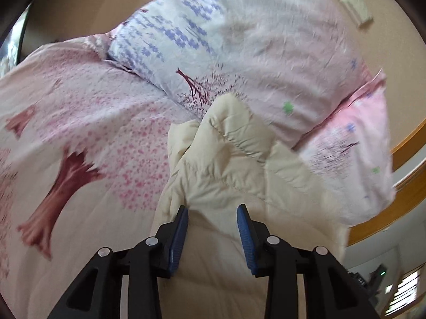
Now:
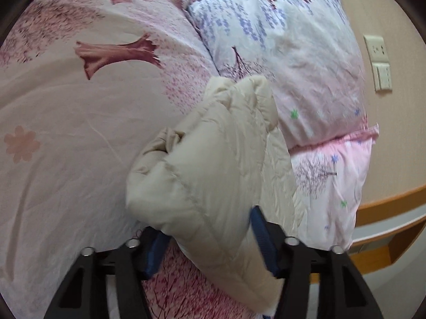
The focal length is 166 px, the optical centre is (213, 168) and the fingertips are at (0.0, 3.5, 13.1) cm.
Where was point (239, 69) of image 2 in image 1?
[198, 93]
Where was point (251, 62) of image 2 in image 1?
[207, 78]
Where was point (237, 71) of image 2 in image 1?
[198, 96]
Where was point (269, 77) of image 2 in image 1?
[237, 82]
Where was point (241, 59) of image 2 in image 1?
[194, 80]
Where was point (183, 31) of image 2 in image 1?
[114, 90]
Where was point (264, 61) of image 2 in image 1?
[222, 66]
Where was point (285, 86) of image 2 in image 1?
[261, 82]
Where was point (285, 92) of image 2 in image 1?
[265, 88]
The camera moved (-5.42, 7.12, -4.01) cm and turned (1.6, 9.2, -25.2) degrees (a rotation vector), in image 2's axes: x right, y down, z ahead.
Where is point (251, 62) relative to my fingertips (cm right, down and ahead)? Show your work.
Same point in image 1: (207, 78)
Lens distortion: too large to triangulate
Depth ~ 24.3 cm
Right of the camera ~ 6.7 cm
Down from the camera ~ -18.6 cm
From the fingertips = (right, down, depth) - fingertips = (6.7, -18.6, 24.3) - (0.0, 3.5, 13.1) = (6.7, -22.1, 11.2) cm
If I closed now, would that point be between the fingertips? no
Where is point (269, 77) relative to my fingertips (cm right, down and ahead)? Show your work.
Same point in image 1: (237, 82)
Lens distortion: too large to triangulate
Depth ~ 25.5 cm
Right of the camera ~ 10.1 cm
Down from the camera ~ -16.6 cm
From the fingertips = (right, down, depth) - fingertips = (10.1, -16.6, 25.5) - (0.0, 3.5, 13.1) = (10.1, -20.1, 12.4) cm
If I closed now, would that point be between the fingertips? no
